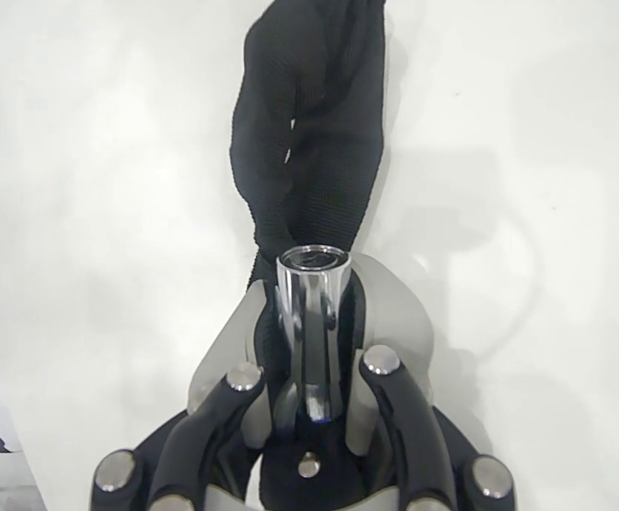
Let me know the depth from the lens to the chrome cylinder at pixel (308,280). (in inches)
4.0in
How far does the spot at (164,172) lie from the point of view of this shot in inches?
6.5in
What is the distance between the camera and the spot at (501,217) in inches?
5.1in
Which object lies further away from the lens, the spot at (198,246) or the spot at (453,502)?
The spot at (198,246)
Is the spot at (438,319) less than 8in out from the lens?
Yep
